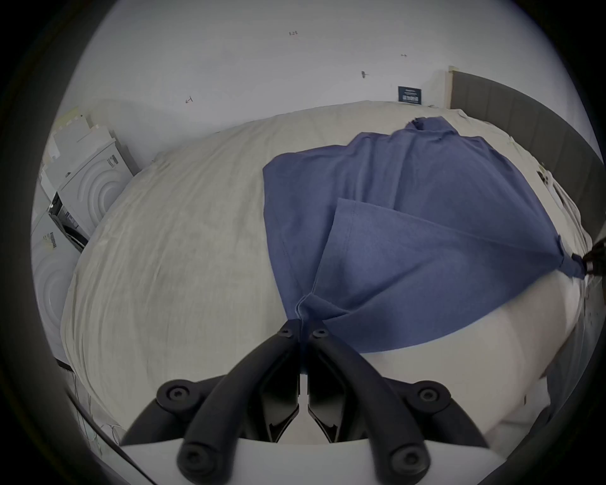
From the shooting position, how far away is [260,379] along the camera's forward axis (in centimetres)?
5.3

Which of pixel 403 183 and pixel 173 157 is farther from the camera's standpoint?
pixel 173 157

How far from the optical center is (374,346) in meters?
0.117

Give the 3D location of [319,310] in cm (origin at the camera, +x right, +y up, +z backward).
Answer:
(1.2, -5.2, -13.0)

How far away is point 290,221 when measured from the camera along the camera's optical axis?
20.7 cm

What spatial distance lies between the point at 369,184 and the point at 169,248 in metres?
0.312

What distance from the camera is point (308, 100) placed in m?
0.769

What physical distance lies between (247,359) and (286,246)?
0.133 metres

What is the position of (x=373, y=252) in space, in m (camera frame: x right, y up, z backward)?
(0.067, -0.009, -0.163)

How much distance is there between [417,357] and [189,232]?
322 mm

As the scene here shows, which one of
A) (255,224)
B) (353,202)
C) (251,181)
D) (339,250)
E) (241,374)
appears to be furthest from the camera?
(251,181)

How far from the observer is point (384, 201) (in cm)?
20.4

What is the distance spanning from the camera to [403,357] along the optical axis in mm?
113

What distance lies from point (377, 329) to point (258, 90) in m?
1.087

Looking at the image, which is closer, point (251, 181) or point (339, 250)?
point (339, 250)

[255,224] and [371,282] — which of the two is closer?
[371,282]

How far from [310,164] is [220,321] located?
0.253 meters

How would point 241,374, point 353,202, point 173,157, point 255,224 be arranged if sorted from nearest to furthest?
point 241,374
point 353,202
point 255,224
point 173,157

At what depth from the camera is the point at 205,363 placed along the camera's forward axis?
125mm

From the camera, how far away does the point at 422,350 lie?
0.112m

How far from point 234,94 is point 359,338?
112.1cm

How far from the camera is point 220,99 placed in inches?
27.62

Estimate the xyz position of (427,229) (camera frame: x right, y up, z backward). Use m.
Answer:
(0.137, 0.015, -0.167)
